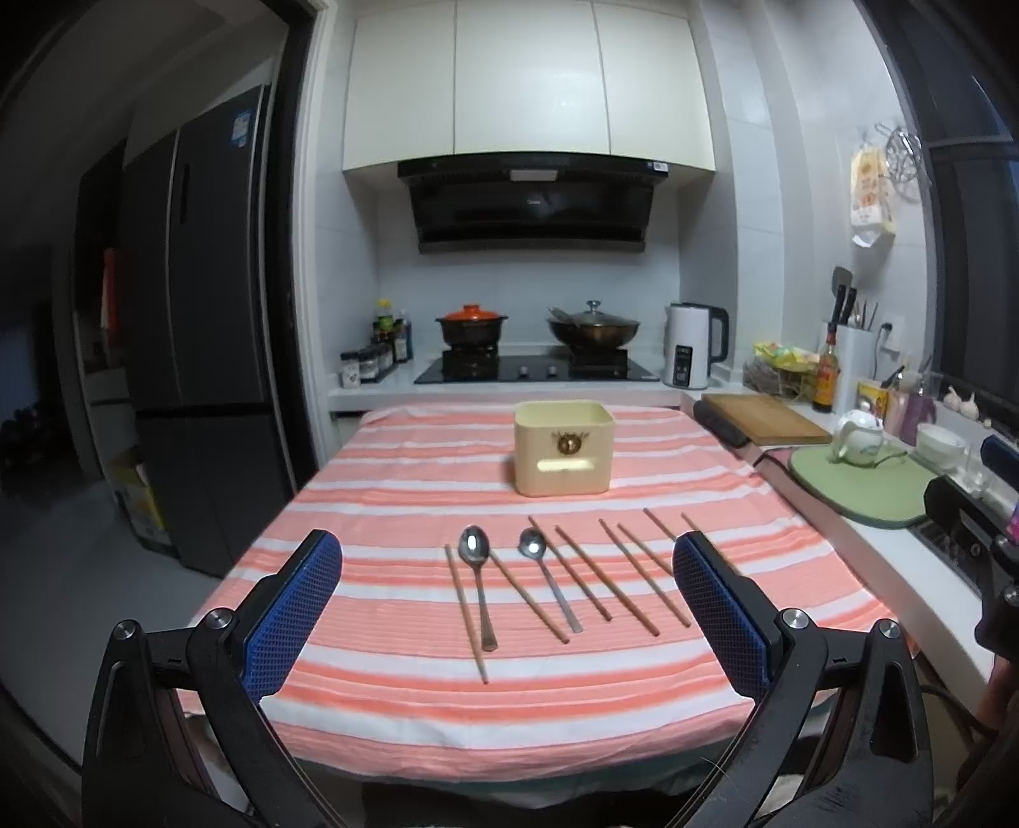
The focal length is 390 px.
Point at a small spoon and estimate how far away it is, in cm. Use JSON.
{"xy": [472, 547], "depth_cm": 49.8}
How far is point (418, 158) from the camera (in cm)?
104.8
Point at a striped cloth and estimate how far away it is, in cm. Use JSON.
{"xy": [383, 694], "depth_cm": 29.0}
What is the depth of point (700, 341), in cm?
101.3
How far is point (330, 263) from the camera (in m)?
1.083
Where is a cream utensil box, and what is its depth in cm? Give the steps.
Location: (564, 441)
Edges: (514, 448), (612, 448)
Apparent size = 612 − 514 = 98 px
Real size ≈ 16.0 cm
Distance = focal length × real size / apparent size = 390 × 16.0 / 98 = 63.7 cm
